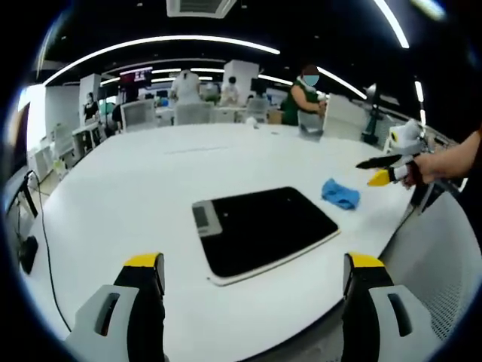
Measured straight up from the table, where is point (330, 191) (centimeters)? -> 1.9 cm
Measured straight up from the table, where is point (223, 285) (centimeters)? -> 0.0 cm
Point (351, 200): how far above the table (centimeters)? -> 1.7 cm
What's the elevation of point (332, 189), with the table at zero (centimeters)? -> 2.2 cm
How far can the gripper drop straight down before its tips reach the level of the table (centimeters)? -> 7.9 cm
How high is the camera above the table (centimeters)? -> 18.5 cm
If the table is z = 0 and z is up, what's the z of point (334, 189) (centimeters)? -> 2.2 cm
